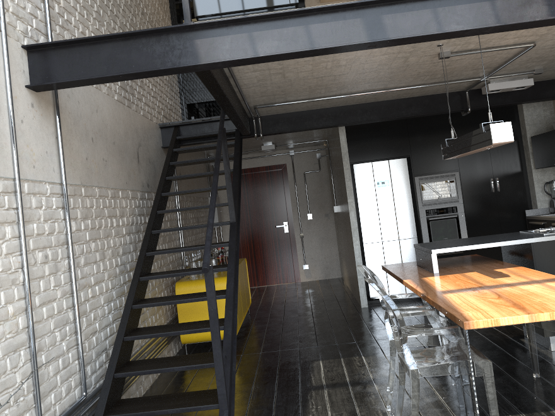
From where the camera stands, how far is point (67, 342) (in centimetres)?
334

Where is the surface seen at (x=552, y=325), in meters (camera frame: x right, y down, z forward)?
(1.83, 0.78, 3.79)

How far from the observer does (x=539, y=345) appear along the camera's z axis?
4795 millimetres

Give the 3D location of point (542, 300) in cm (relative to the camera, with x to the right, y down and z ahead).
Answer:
(146, 51, 312)

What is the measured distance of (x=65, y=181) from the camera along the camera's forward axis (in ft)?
11.3

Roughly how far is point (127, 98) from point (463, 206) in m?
4.57

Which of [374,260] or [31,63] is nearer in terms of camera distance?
[31,63]

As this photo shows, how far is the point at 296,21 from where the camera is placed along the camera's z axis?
123 inches

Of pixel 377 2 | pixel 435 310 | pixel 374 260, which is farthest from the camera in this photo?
pixel 374 260

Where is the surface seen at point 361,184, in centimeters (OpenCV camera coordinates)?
(111, -31, 745)

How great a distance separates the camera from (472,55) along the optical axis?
4606mm

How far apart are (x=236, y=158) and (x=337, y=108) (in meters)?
1.49

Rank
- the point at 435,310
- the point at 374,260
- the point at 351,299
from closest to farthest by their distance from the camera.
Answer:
1. the point at 435,310
2. the point at 374,260
3. the point at 351,299

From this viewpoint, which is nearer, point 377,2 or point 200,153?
point 377,2

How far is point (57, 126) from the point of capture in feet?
11.3

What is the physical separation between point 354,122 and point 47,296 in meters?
4.05

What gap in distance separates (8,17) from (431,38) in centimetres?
234

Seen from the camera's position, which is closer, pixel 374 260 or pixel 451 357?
pixel 451 357

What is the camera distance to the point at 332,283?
9.81 meters

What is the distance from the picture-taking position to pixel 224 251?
660 cm

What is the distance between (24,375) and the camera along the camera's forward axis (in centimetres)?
280

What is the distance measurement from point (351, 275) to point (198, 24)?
5.71m

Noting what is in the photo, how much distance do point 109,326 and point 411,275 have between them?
2.38 metres
